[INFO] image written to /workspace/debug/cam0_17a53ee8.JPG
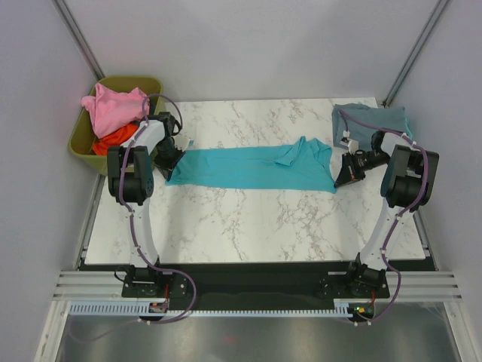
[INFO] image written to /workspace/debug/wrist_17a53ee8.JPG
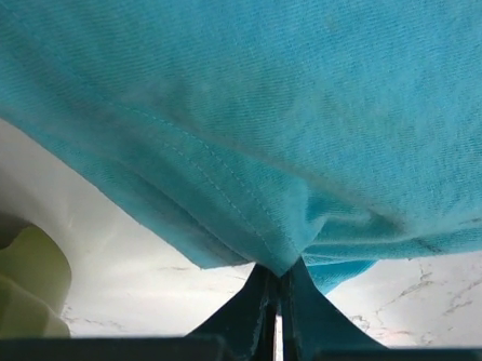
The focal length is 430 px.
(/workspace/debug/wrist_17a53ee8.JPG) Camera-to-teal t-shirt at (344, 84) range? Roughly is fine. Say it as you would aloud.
four inches
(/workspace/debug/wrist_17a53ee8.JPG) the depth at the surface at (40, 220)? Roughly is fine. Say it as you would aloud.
six inches
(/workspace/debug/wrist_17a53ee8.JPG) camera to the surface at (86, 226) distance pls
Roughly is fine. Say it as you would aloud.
six inches
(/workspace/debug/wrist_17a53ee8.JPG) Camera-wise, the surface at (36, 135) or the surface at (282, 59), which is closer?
the surface at (282, 59)
